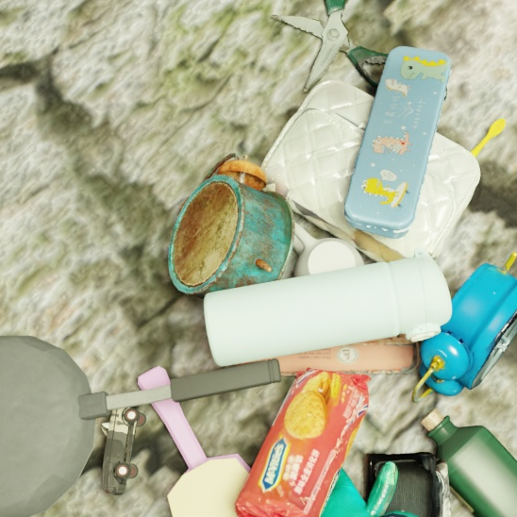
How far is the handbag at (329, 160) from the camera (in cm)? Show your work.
Edges: (283, 126), (458, 222)
Real span parallel to the image plane ≈ 19.3 cm
Span in the image = √((458 - 283)² + (222 - 126)²) = 200 px
Focal length ≈ 870 px
Distance from the camera = focal length × real span / span in the image = 870 × 19.3 / 200 = 84.0 cm
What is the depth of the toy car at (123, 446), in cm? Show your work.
Edges: (127, 408), (114, 495)
Real span parallel to the image plane ≈ 8.3 cm
Span in the image = √((127 - 114)² + (495 - 408)²) = 88 px
Distance from the camera = focal length × real span / span in the image = 870 × 8.3 / 88 = 82.1 cm
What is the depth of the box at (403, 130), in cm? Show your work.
Edges: (420, 48), (373, 233)
Real span parallel to the image plane ≈ 17.5 cm
Span in the image = √((420 - 373)² + (233 - 48)²) = 191 px
Distance from the camera = focal length × real span / span in the image = 870 × 17.5 / 191 = 79.7 cm
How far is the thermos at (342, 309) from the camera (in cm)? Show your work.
Edges: (207, 336), (450, 292)
Real span parallel to the image plane ≈ 21.3 cm
Span in the image = √((450 - 207)² + (336 - 292)²) = 247 px
Distance from the camera = focal length × real span / span in the image = 870 × 21.3 / 247 = 75.0 cm
